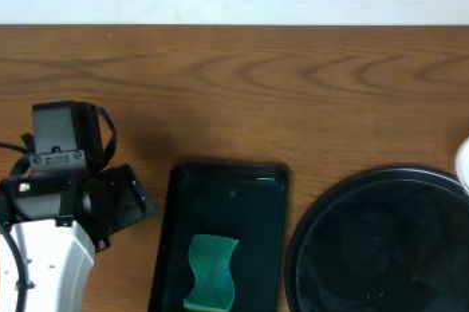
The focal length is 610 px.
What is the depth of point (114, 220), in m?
0.69
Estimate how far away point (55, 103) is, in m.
0.56
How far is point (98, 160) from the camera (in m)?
0.59
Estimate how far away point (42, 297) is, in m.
0.46
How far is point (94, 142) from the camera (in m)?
0.59
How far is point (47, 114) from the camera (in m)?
0.56
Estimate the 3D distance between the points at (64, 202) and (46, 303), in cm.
8.9
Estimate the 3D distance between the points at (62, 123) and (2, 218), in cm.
11.5
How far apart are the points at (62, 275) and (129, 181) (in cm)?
26.9
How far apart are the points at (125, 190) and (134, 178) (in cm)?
3.3
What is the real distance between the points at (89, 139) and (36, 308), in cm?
20.2
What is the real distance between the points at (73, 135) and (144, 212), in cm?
17.1
